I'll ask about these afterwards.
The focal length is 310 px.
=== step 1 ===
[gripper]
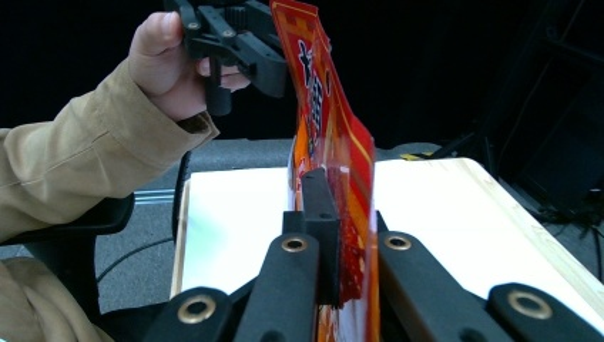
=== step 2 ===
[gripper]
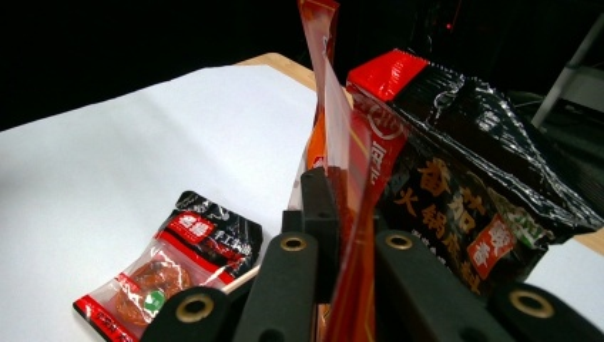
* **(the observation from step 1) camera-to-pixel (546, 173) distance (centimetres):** 143
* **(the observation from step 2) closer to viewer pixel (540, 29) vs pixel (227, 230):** pixel (227, 230)
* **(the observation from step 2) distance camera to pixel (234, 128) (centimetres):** 48
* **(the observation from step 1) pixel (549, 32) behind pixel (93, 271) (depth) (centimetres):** 65
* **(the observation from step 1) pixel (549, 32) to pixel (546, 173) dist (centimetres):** 64
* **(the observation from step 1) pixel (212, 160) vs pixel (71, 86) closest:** pixel (71, 86)
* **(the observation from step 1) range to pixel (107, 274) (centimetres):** 108
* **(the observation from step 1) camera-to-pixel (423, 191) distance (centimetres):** 54
